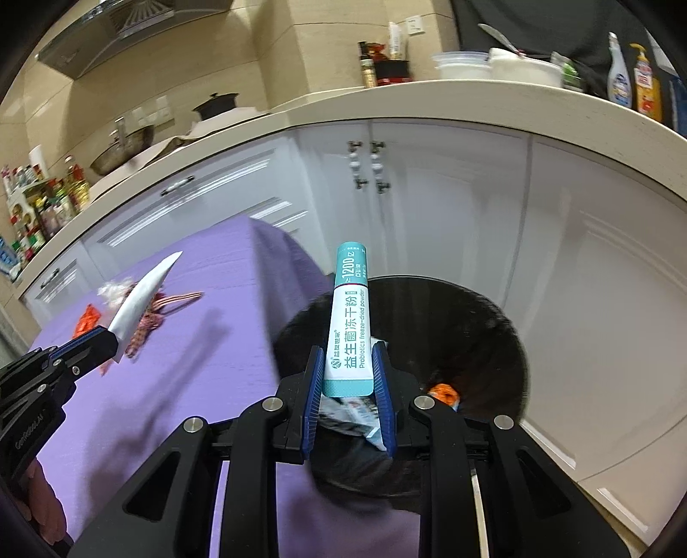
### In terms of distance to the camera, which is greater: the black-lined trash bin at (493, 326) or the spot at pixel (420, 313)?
spot at pixel (420, 313)

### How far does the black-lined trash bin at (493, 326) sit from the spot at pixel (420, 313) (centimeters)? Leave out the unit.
10.8

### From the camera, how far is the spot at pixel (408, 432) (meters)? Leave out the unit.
0.068

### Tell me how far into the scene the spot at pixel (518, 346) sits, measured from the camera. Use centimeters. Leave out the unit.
22.2

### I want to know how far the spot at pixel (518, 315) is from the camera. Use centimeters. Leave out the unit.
38.1

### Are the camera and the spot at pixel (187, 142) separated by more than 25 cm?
yes

